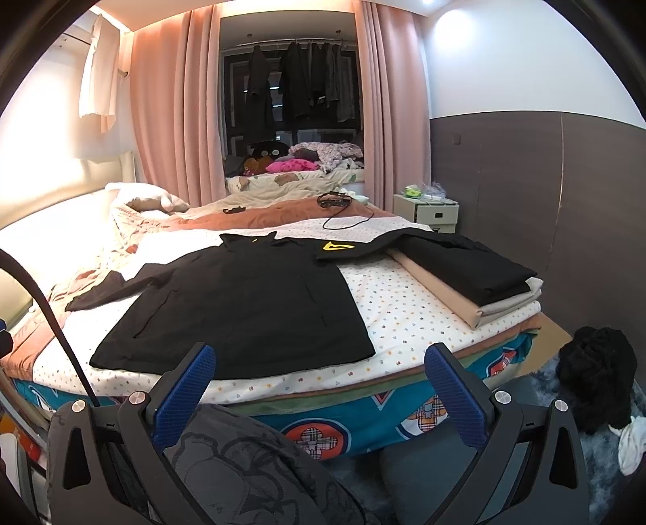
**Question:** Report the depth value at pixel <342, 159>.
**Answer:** roughly 6.6 feet

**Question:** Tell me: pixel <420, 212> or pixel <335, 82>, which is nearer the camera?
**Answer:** pixel <420, 212>

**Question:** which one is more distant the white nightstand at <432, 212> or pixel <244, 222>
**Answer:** the white nightstand at <432, 212>

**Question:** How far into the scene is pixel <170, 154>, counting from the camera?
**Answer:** roughly 4.9 feet

